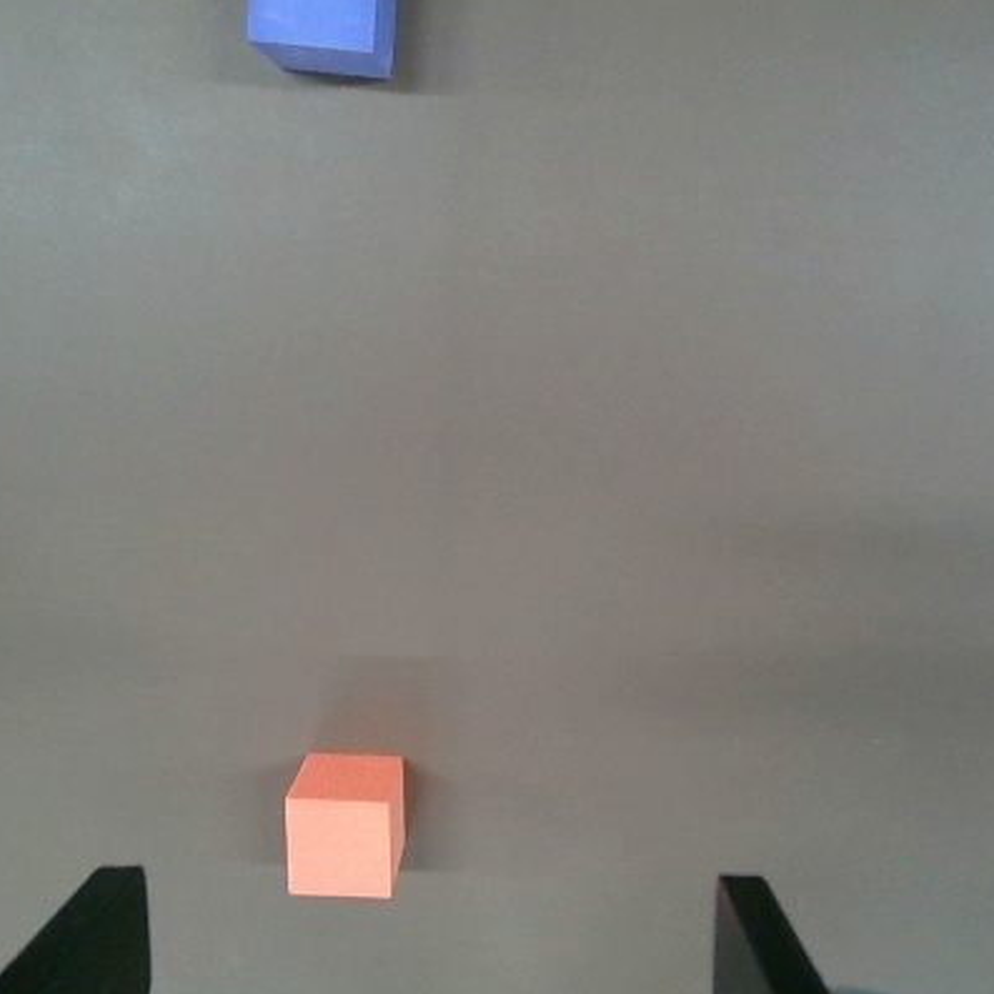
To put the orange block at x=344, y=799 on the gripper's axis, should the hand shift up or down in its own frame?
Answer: down
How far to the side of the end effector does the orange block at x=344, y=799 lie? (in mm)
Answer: left: 78 millimetres
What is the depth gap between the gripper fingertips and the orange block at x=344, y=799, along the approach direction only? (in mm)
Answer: roughly 381 millimetres
